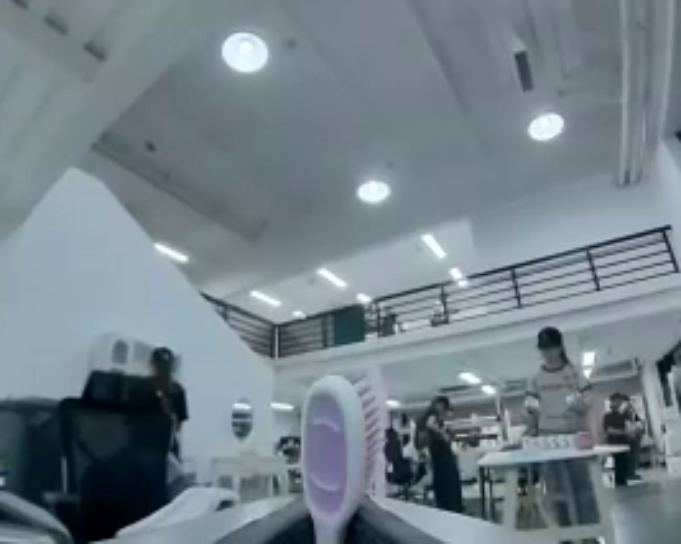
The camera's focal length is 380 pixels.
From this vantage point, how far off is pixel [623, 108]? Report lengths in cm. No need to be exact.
454

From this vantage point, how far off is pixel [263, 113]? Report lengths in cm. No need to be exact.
583

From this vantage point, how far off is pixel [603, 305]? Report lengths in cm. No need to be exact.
520

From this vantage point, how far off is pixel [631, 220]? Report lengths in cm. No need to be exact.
547

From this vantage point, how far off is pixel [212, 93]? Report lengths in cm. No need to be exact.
543

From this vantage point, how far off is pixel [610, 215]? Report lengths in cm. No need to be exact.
569

